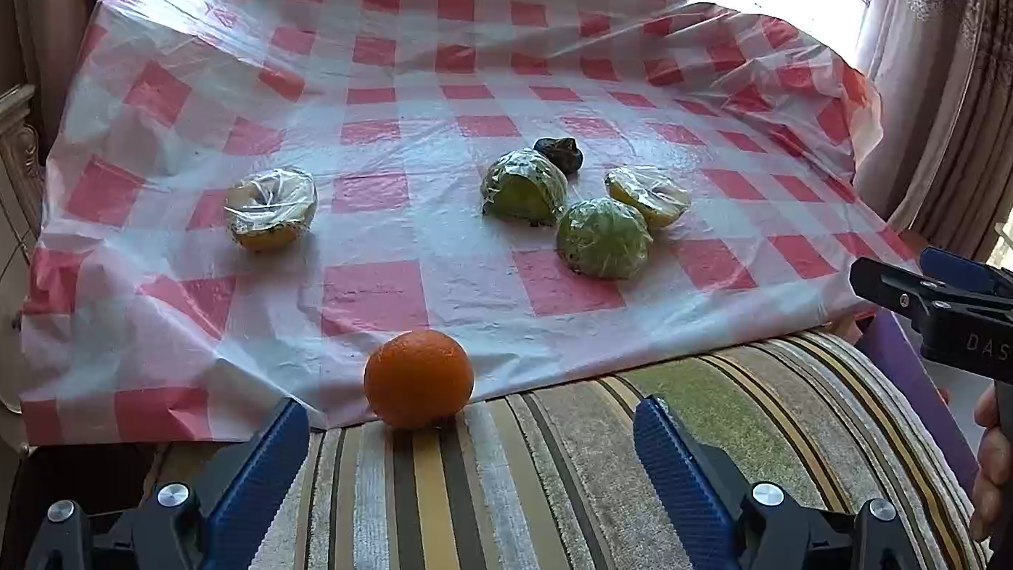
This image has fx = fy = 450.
For a two-finger grasp, how wide is the orange near <418, 377>?
=> It measures about 4 centimetres.
Which one is deeper in the image, the yellow wrapped half fruit near <649, 194> or the separate wrapped yellow fruit near <269, 209>?
=> The yellow wrapped half fruit is the more distant one.
the orange near <418, 377> vs the striped cushion near <543, 528>, which is further away
=> The orange is further away.
